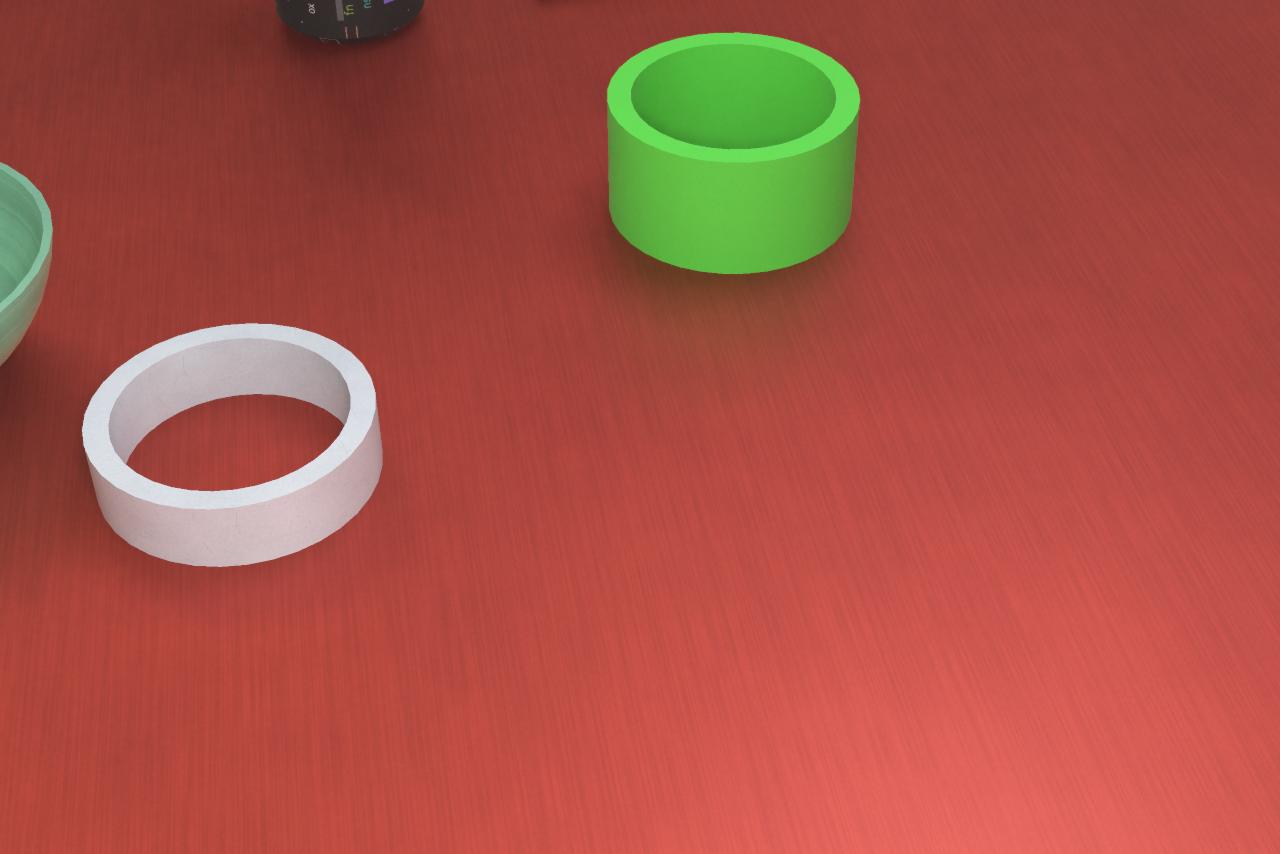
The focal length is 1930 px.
If I drew a straight line from the spot at pixel x=63, y=571 to the spot at pixel x=1105, y=714, how long would it be? Measure in cm.
Answer: Around 31.4 cm.
what is distance of the spot at pixel x=828, y=109 to the camera
Measure in cm.
Answer: Around 73.0 cm.
Work out how far the spot at pixel x=63, y=571 is from the camera's viewpoint. Measure in cm.
Answer: Around 59.3 cm.
Tell me if the spot at pixel x=554, y=708 is beyond 28 cm from the camera. Reply YES or NO.
Answer: YES.
Is it more than 30 cm from the camera to the spot at pixel x=367, y=229? Reply YES or NO.
Answer: YES.
Checking: how far is the spot at pixel x=814, y=142 from my camera right now? Measure in cm.
Answer: Around 68.9 cm.
Is the spot at pixel x=1105, y=714 or is the spot at pixel x=749, y=7 the farther one from the camera?
Answer: The spot at pixel x=749, y=7.
